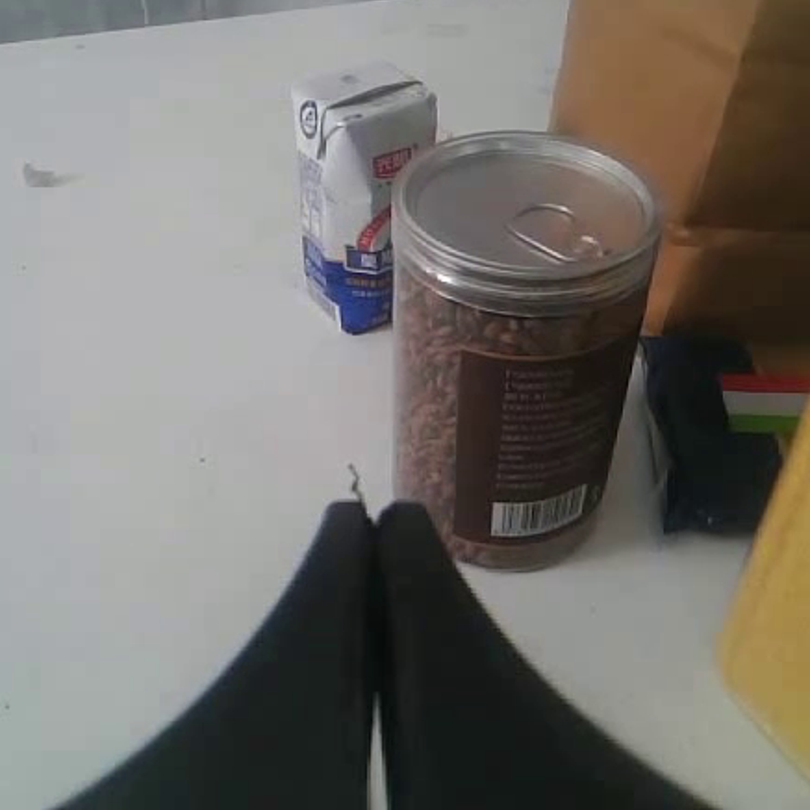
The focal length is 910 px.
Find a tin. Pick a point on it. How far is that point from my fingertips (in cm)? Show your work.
Where the fingertips would meet: at (377, 566), depth ≈ 12.0 cm
Tin: at (521, 347), depth ≈ 23.9 cm
Forward = object depth - fingertip depth = 23.9 - 12.0 = 11.9 cm
Right of the fingertips ≈ 4.0 cm
Down from the fingertips ≈ -2.6 cm
Total distance = √(forward² + right² + down²) = √(11.9² + 4.0² + (-2.6)²) = 12.8 cm
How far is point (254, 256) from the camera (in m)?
0.447
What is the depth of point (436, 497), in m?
0.288
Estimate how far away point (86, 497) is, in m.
0.327
